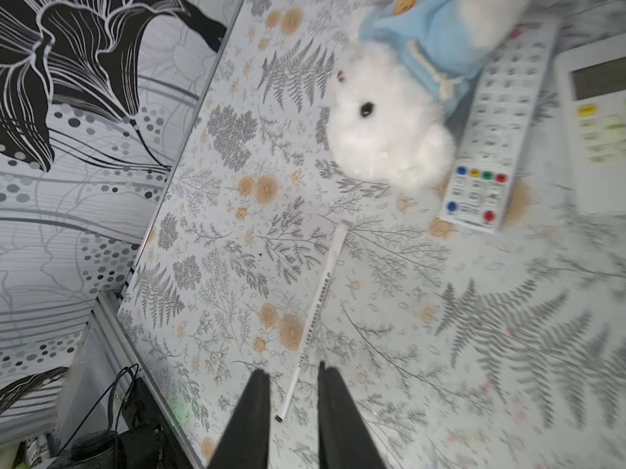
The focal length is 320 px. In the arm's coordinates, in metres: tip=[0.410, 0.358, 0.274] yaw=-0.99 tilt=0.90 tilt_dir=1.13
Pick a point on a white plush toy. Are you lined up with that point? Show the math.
White plush toy: at (421, 47)
Spot straight below the gripper: (295, 385)
Offset right in the image ~ 0.024 m
Offset up in the image ~ 0.204 m
Image right, in the arm's axes = (cos(yaw), sin(yaw)) = (cos(-0.99), sin(-0.99)) = (0.549, -0.836)
Image up, in the arm's axes = (-sin(yaw), cos(yaw)) = (0.836, 0.549)
Move = offset right * image right + offset up * image up = 0.024 * (0.549, -0.836) + 0.204 * (0.836, 0.549) = (0.184, 0.092) m
Goal = tip + move = (0.410, 0.358) + (0.184, 0.092) = (0.594, 0.450) m
Distance to move = sqrt(0.184**2 + 0.092**2) = 0.206 m
Lined up (within 0.02 m)? 0.206 >= 0.02, so no
